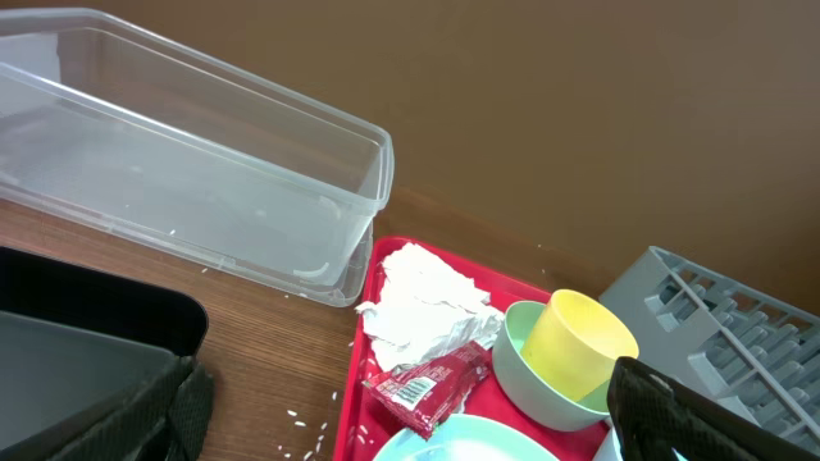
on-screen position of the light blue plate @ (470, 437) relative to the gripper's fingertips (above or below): Below.
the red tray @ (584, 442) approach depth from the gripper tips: 6.3 in.
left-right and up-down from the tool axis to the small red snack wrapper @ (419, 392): Right by 0.3 in; down by 5.9 in.
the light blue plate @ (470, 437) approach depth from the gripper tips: 4.9 in.
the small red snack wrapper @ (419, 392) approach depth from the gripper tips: 5.3 in.
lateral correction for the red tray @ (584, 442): Right.
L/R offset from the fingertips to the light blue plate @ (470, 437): Right by 1.7 in.
